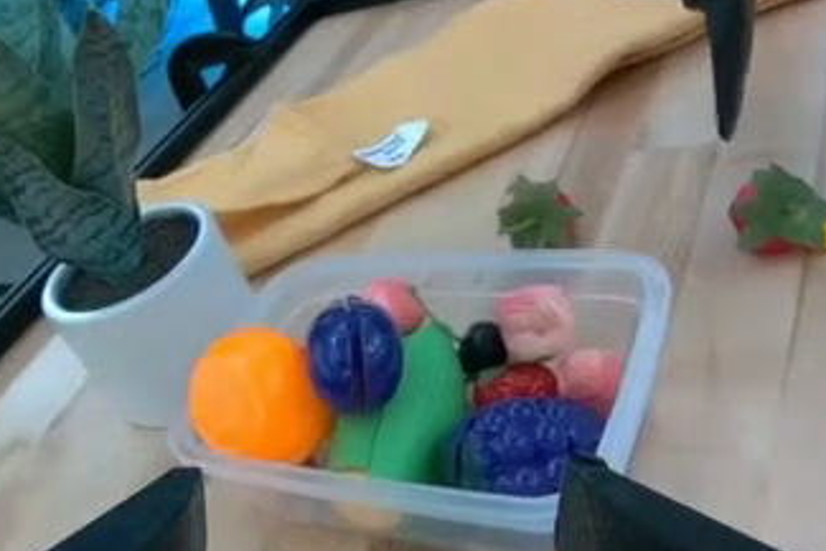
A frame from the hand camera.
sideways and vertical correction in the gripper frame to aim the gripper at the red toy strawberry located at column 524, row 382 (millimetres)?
right: 72; down: 55
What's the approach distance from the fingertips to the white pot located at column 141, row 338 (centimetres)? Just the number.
26.4
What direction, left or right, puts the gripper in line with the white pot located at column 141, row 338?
left
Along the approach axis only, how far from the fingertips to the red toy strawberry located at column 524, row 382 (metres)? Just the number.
0.182
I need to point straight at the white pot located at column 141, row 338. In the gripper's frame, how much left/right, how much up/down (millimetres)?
left: 84; down: 67
